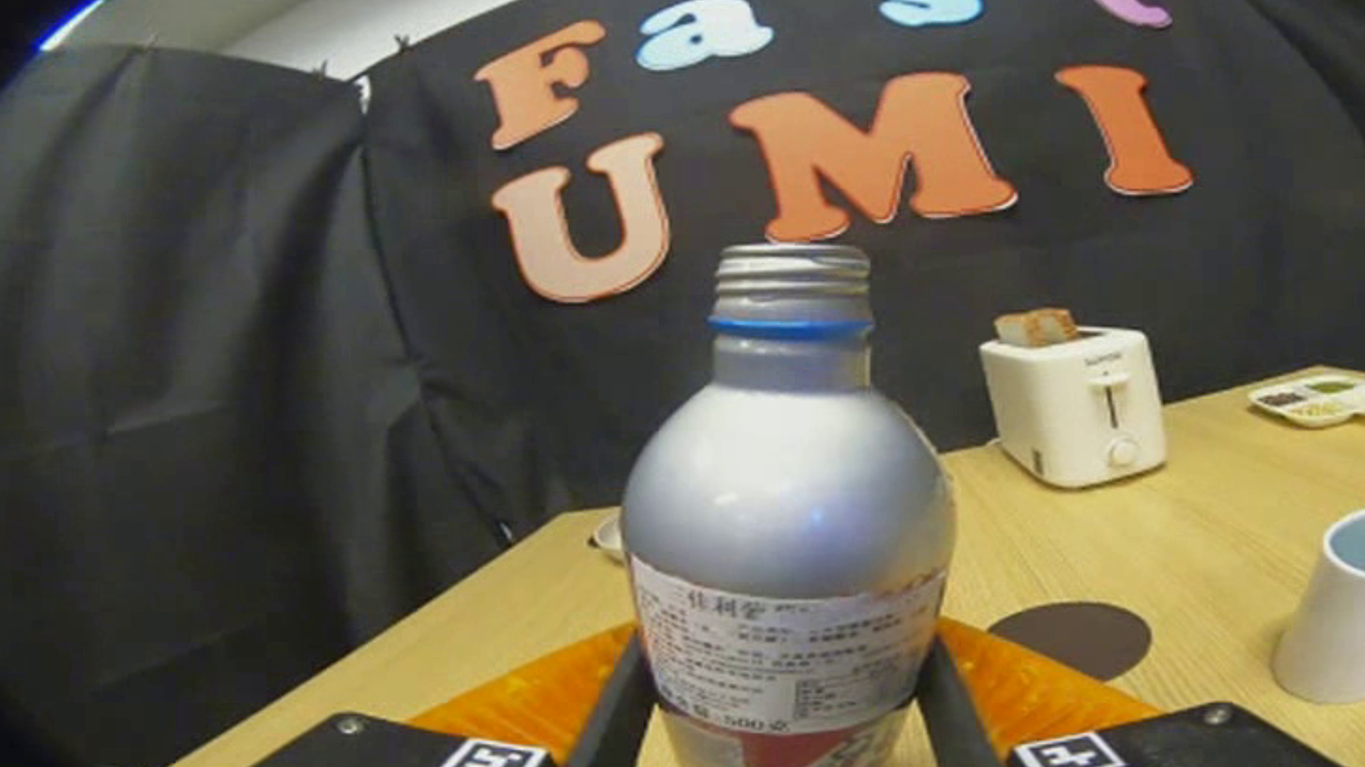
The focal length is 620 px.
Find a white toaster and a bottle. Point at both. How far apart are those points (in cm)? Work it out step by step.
White toaster: at (1073, 405), depth ≈ 51.9 cm
Bottle: at (788, 558), depth ≈ 9.5 cm
Offset in the image plane ≈ 28.2 cm
Depth offset = 51.9 - 9.5 = 42.4 cm
Distance = sqrt(offset in the image plane^2 + depth offset^2) = sqrt(28.2^2 + 42.4^2) = 50.9 cm
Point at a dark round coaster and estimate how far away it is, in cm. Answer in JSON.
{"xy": [1071, 639], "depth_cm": 31.4}
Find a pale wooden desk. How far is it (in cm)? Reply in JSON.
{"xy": [1243, 518], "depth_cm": 36.5}
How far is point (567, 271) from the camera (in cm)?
93.3
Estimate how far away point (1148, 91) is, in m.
0.690
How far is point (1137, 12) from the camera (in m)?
0.657
